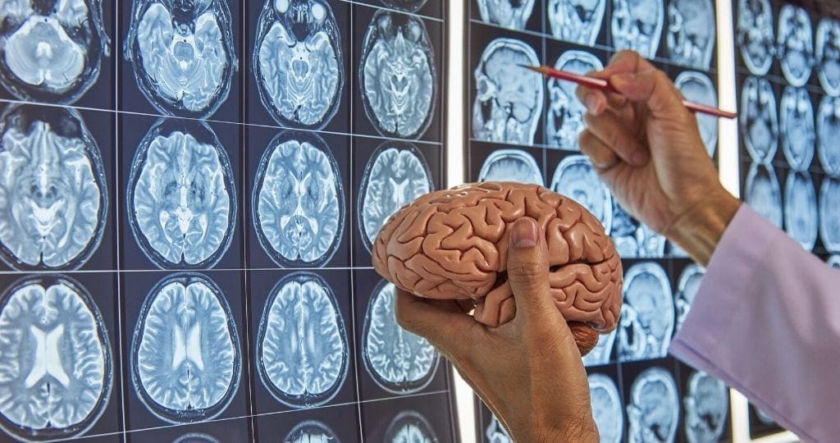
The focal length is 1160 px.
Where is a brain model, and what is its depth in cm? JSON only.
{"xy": [479, 252], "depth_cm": 73.0}
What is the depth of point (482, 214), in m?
0.741
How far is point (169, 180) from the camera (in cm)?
93.6
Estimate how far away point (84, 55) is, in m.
0.904
